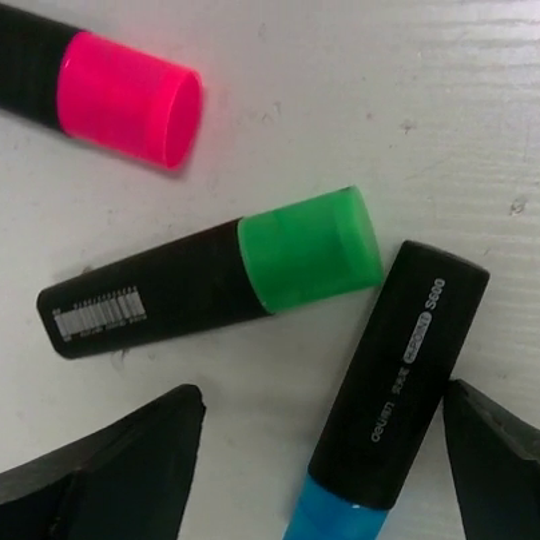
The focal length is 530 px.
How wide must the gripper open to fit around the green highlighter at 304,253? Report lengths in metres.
I'd say 0.026 metres.
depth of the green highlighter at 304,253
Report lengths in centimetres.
Somewhere near 13.2 centimetres.
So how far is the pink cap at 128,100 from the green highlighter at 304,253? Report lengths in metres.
Close to 0.058 metres.
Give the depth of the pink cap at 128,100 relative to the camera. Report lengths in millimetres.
About 130 millimetres.
